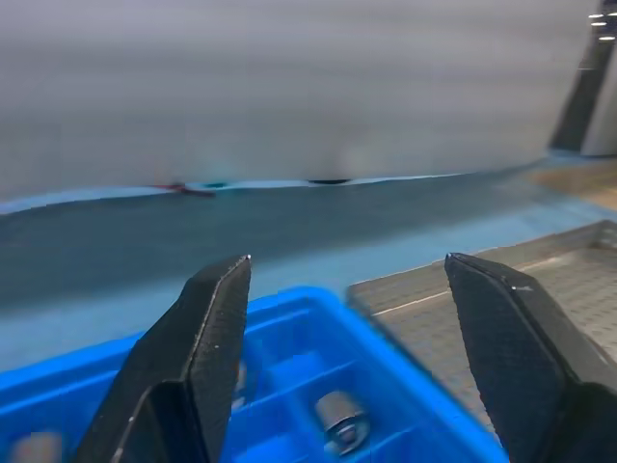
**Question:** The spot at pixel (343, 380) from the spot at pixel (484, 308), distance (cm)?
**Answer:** 16.7 centimetres.

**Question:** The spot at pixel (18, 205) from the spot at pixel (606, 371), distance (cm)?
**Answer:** 71.1 centimetres.

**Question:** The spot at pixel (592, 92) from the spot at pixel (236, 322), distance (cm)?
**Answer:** 113.0 centimetres.

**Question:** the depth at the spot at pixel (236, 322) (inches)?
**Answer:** 3.4 inches.

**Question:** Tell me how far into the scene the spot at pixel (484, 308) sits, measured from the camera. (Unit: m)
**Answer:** 0.083 metres.

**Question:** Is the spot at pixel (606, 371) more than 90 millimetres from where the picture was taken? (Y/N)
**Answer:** N.

